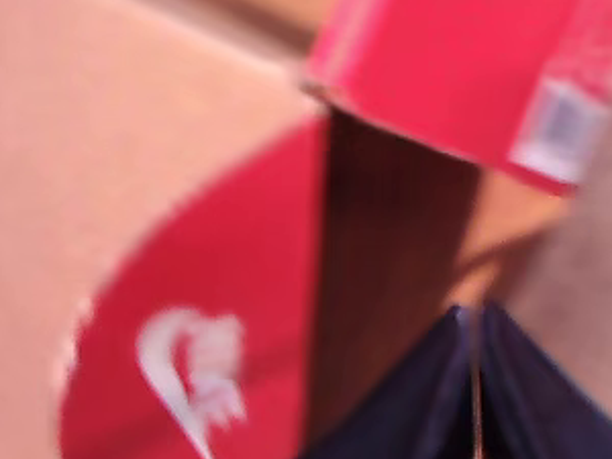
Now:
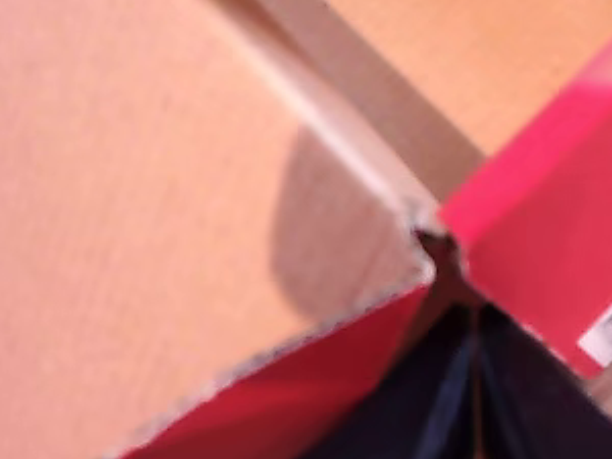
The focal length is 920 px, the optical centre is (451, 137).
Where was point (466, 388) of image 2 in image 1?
on the gripper
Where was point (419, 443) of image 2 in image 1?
on the gripper
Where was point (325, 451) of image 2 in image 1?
on the gripper
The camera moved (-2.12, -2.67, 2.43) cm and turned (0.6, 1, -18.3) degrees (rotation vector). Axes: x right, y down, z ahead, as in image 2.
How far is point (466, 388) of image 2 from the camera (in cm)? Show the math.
Same point in image 1: it moves with the camera, so can't triangulate
Depth: about 11.2 cm
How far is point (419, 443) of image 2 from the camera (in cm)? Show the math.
Same point in image 1: it moves with the camera, so can't triangulate
Depth: about 9.1 cm
